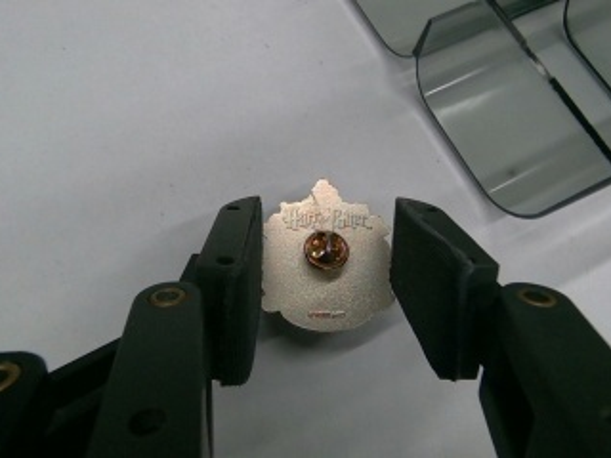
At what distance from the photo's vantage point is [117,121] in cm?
12.9

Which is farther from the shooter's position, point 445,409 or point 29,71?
point 29,71

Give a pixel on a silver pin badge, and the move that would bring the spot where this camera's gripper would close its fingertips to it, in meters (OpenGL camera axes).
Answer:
[329,273], offset (-0.002, -0.003, 0.017)

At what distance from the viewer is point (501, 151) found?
12.8cm

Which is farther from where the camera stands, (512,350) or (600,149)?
(600,149)

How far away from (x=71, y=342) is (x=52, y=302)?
0.013 meters

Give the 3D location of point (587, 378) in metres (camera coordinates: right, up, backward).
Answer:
(0.036, -0.019, -0.054)

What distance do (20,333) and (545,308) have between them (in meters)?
0.124

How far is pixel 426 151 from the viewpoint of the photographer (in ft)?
0.433

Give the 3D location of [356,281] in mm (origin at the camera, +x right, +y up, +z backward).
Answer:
(12, -12, -97)

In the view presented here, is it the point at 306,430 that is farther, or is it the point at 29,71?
the point at 29,71

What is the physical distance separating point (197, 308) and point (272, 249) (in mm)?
34

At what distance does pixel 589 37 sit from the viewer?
0.138 m

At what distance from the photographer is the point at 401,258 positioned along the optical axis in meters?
0.093

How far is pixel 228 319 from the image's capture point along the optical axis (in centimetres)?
7.3

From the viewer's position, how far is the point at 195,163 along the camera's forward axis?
12.7 centimetres

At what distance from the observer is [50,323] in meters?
0.110
